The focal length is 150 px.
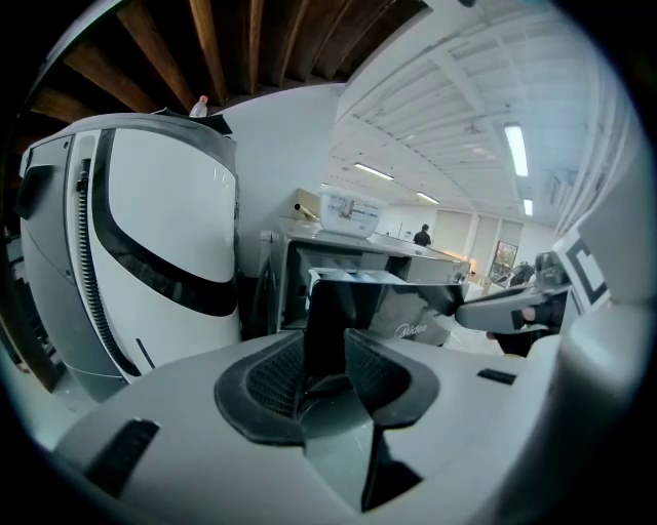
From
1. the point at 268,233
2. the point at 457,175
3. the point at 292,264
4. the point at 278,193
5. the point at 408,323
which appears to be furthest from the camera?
the point at 457,175

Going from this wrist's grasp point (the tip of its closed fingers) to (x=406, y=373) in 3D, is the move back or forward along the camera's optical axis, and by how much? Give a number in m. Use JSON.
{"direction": "back", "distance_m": 0.058}

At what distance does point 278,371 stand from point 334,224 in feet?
1.00

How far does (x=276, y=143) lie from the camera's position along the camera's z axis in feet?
4.11

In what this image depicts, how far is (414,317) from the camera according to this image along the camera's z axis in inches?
4.85

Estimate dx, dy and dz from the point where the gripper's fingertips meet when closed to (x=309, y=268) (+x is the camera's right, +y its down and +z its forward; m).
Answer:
(-0.032, -0.041, 0.101)

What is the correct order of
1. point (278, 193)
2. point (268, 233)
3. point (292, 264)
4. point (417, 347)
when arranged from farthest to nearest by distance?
1. point (278, 193)
2. point (268, 233)
3. point (292, 264)
4. point (417, 347)

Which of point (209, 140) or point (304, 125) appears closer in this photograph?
point (209, 140)

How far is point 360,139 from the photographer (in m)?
2.65

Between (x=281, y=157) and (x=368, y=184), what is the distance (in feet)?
14.35

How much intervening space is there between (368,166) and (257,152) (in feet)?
11.59

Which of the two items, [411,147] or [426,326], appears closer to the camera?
[426,326]

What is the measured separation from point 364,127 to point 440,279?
3.08 meters

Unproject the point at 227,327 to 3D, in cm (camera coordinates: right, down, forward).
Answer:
(-27.7, 19.2, 36.5)

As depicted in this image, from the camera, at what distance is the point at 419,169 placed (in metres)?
3.23

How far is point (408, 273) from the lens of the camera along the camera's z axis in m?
0.25

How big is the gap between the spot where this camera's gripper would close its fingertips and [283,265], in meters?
0.11

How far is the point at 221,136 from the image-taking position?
0.28 m

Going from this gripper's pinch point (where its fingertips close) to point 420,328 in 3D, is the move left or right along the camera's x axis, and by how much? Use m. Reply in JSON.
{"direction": "right", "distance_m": 0.082}

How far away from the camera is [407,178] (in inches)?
156.73

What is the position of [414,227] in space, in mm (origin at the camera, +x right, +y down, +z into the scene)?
(3521, -1288, 5702)

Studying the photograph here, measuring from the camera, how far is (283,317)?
21.3 cm

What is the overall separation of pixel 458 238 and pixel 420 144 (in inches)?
164.01

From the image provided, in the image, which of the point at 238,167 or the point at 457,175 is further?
the point at 457,175

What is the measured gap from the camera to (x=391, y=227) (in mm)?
6037

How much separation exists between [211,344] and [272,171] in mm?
1509

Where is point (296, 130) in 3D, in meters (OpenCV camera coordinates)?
(-0.313, -1.301, 1.283)
